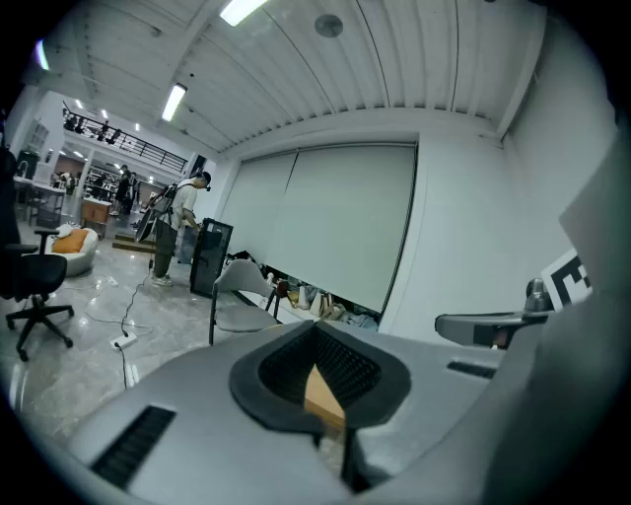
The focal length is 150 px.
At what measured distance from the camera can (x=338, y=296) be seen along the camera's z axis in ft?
5.271

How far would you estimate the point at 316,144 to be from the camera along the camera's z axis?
205.8 centimetres

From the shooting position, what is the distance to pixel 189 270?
2.385m

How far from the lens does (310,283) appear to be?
178.7 centimetres

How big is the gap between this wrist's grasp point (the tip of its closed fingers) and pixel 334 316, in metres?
1.372

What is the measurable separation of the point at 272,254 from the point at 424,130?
8.280 ft

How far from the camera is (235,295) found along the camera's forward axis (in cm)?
216.9

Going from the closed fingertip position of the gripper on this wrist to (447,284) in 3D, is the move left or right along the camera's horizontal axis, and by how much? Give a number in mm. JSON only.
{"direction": "right", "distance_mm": 1070}

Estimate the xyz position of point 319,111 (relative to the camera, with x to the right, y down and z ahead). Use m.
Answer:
(0.081, -1.987, 1.692)

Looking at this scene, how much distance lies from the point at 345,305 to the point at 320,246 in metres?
0.790

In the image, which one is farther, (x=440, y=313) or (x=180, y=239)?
(x=180, y=239)

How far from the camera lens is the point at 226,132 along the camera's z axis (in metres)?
2.433

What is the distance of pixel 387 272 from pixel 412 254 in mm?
337

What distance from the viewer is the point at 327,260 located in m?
1.721

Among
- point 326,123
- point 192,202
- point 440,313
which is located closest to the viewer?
point 440,313

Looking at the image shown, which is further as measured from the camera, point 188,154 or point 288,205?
point 188,154

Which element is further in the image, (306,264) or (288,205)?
(288,205)

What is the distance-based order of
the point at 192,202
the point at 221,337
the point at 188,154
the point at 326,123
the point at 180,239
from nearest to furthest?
the point at 221,337, the point at 192,202, the point at 326,123, the point at 180,239, the point at 188,154

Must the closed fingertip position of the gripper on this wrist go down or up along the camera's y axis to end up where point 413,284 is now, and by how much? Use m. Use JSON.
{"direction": "down", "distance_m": 0.239}

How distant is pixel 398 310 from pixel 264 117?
328.3cm

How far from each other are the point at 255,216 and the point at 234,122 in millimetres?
1931

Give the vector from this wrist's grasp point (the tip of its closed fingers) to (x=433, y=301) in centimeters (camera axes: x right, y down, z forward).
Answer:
(96.6, 37.0, 88.5)

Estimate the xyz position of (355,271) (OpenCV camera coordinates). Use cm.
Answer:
(44.0, 23.6, 155.5)

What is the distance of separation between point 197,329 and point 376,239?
203.1cm

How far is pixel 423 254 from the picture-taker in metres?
1.096

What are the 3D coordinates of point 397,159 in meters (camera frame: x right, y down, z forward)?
(1.003, -1.089, 1.494)

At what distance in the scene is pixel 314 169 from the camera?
6.707 ft
